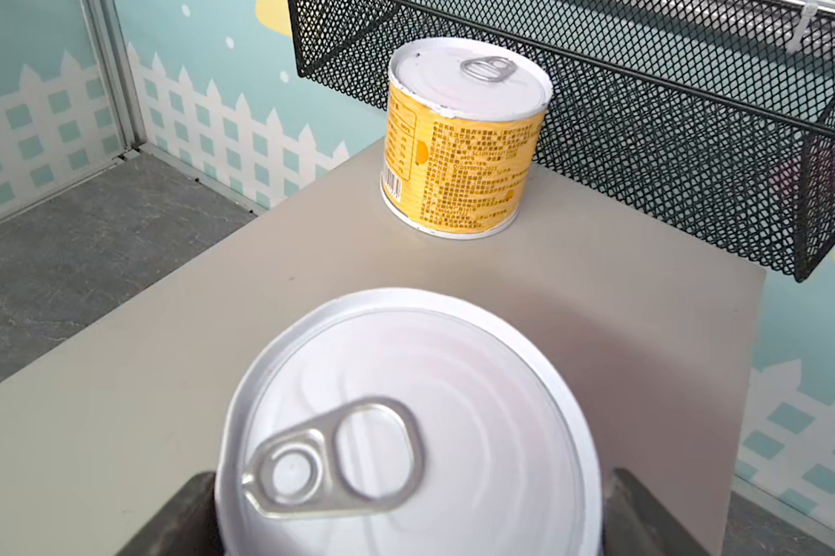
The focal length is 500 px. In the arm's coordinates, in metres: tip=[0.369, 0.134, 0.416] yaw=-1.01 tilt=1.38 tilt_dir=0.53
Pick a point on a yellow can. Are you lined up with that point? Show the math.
Yellow can: pixel (471, 96)
Where the gripper would land, going straight down: (406, 507)
Error right in the picture ≈ 0.028 m
Error up in the picture ≈ 0.157 m
Picture right, in the arm's axes = (cos(yaw), sin(yaw)) = (cos(-1.01), sin(-1.01)) = (0.532, -0.847)
Picture up, in the arm's axes = (-sin(yaw), cos(yaw)) = (0.847, 0.532)
Move = error right × picture right + error up × picture up = 0.028 × (0.532, -0.847) + 0.157 × (0.847, 0.532) = (0.148, 0.060) m
New position = tip + move = (0.369, 0.134) + (0.148, 0.060) = (0.517, 0.194) m
Distance to move = √(0.148² + 0.060²) = 0.160 m
Lined up (within 0.02 m)? 0.160 ≥ 0.02, so no
